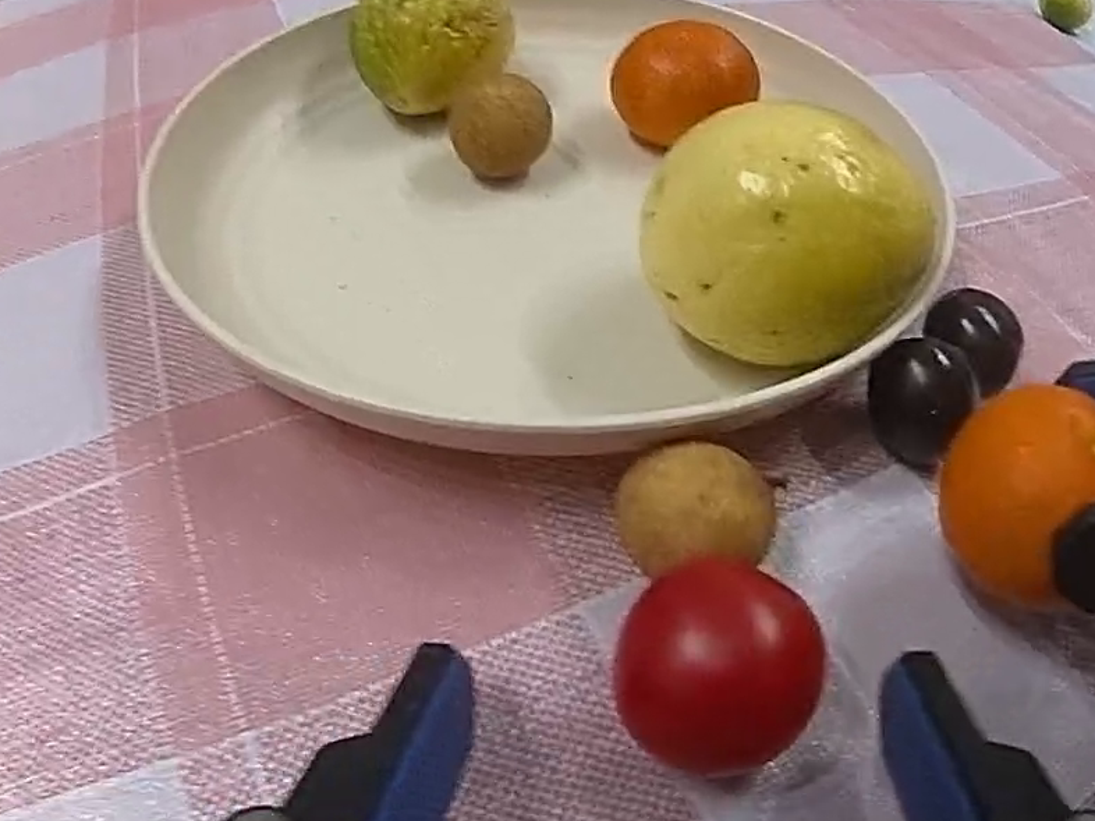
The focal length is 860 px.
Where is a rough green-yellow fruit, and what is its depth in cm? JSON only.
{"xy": [783, 230], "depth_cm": 16.8}
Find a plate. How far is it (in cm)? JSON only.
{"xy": [328, 243], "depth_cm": 22.1}
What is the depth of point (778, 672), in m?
0.13
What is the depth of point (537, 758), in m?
0.14
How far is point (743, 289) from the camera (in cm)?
17.5
